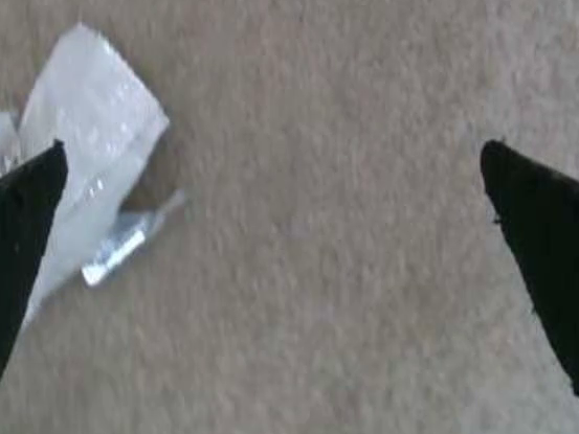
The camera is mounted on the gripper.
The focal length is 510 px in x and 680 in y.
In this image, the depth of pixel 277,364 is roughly 22.3 centimetres.
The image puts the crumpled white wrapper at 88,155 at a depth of 17.6 centimetres.
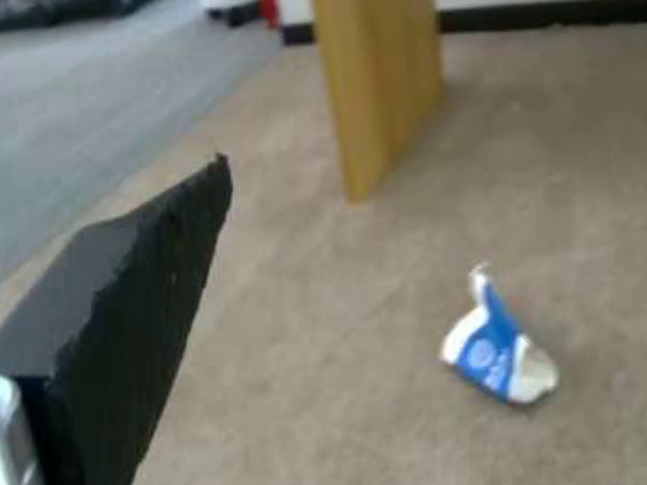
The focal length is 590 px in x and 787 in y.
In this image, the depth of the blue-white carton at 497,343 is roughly 58.9 centimetres.
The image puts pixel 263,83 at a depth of 149.1 centimetres.
